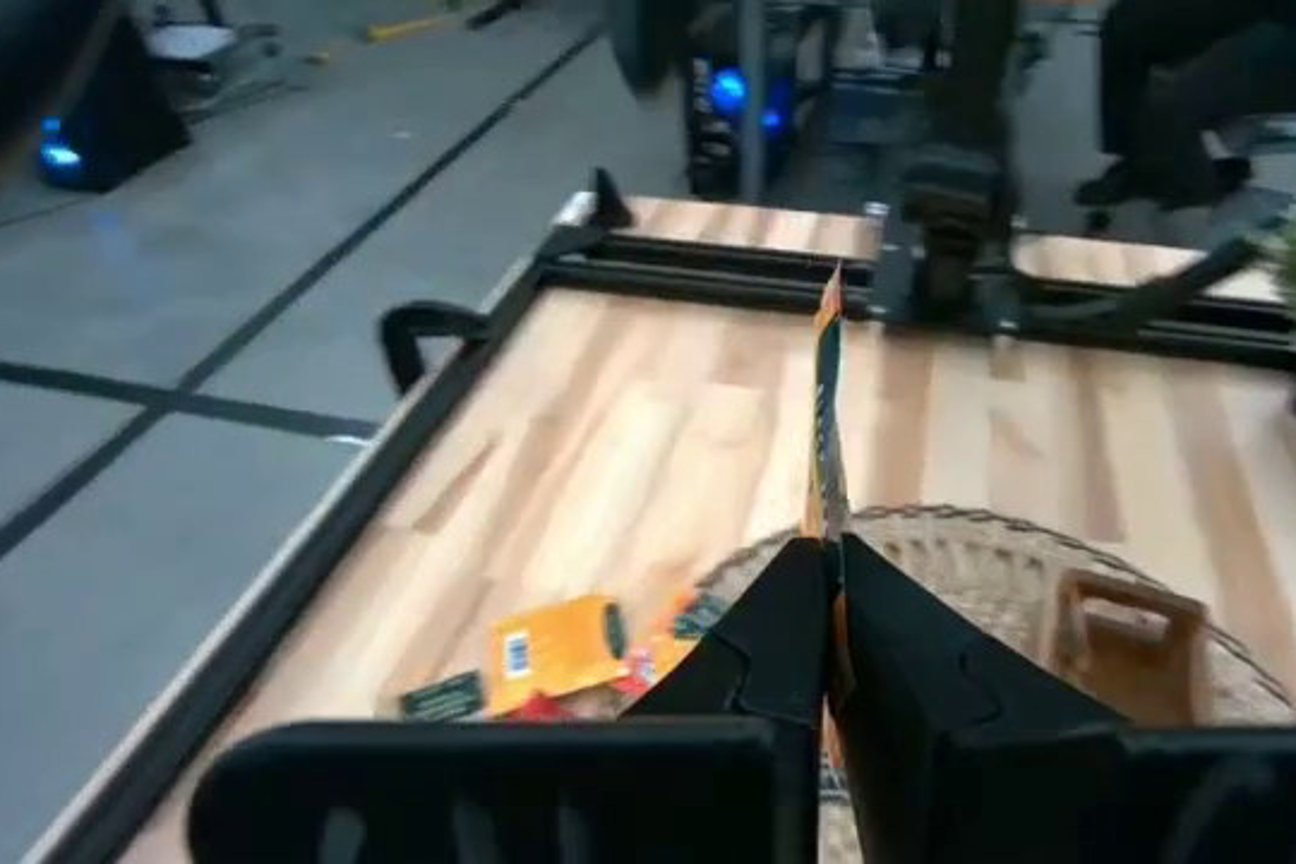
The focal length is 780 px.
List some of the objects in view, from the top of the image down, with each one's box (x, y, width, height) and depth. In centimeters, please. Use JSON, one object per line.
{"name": "black computer tower", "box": [682, 2, 156, 197], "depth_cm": 259.8}
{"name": "black computer tower", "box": [38, 17, 154, 175], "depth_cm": 270.5}
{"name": "brown wooden box", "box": [1037, 569, 175, 158], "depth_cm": 41.2}
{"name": "red packet", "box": [612, 634, 84, 64], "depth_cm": 42.5}
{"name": "red packet", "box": [504, 691, 72, 31], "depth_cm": 41.1}

